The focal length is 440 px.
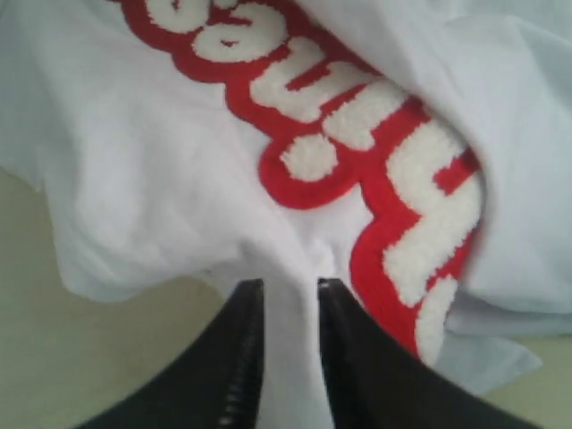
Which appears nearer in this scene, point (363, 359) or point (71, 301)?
point (363, 359)

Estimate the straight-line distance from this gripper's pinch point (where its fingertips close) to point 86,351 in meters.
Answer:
0.272

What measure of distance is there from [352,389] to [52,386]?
0.348 meters

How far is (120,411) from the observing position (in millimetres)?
63

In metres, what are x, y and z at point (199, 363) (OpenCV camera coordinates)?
(-0.015, 0.029, 0.077)

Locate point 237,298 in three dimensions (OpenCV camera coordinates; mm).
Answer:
(-11, 24, 104)

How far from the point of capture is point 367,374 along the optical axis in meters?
0.073

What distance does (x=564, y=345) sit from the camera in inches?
10.15

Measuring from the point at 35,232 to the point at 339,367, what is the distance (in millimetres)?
282

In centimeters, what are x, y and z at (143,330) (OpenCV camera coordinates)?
(-10.0, 9.6, 31.4)

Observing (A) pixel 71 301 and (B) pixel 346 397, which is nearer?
(B) pixel 346 397

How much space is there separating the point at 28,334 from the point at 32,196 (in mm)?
114

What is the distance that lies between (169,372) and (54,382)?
1.098 feet

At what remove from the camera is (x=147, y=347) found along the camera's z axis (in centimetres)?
31.7

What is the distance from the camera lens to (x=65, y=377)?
0.342 metres

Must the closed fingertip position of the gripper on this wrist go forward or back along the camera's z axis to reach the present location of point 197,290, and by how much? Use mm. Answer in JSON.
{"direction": "forward", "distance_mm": 175}

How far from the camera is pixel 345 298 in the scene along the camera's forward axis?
102mm

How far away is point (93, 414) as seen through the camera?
347mm

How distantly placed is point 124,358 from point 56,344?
0.056 m

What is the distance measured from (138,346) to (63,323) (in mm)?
60

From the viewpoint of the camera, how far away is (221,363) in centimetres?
7.8

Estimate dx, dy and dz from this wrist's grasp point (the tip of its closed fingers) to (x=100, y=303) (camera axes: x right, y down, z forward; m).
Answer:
(-0.132, 0.045, 0.195)

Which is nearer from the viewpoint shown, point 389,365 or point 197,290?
point 389,365

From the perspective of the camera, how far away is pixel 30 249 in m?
0.314
